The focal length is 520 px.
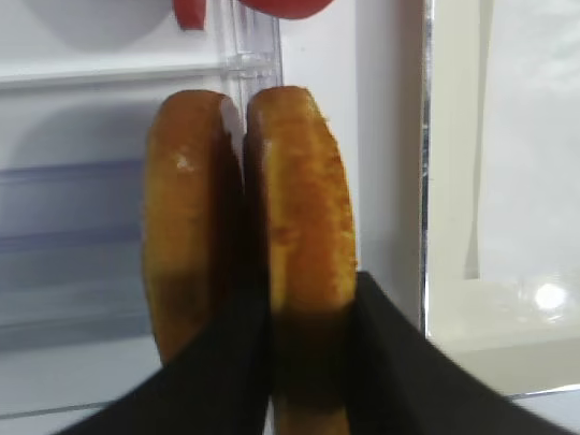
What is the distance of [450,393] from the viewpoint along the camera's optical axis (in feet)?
0.23

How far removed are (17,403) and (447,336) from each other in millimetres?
203

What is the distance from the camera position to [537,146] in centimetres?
23.0

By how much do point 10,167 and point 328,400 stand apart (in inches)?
6.70

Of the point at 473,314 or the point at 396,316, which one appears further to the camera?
the point at 473,314

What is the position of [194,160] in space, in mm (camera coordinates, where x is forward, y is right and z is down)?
(110, -20, -12)

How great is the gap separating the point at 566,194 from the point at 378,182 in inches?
3.48

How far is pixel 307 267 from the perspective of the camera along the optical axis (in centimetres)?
10.2

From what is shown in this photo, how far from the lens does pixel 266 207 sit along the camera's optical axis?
10.7 cm

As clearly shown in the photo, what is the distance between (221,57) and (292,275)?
5.24 inches

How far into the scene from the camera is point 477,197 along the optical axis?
0.24 m

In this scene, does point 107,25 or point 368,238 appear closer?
point 107,25

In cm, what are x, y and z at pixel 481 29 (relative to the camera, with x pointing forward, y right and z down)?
(21.0, 7.8, -7.7)

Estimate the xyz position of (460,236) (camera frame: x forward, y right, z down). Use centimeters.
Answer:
(24.2, 7.9, 0.9)

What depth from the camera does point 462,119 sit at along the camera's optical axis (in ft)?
0.73

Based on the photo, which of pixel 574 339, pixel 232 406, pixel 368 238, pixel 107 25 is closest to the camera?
pixel 232 406

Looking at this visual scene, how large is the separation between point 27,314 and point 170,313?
0.16 metres

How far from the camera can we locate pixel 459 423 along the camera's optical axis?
2.45 inches

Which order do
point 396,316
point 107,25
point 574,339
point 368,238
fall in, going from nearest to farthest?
point 396,316 < point 107,25 < point 368,238 < point 574,339

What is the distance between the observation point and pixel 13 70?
0.667 feet

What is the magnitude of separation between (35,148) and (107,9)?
63 mm

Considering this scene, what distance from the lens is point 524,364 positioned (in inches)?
10.29

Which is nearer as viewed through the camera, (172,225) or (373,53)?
(172,225)
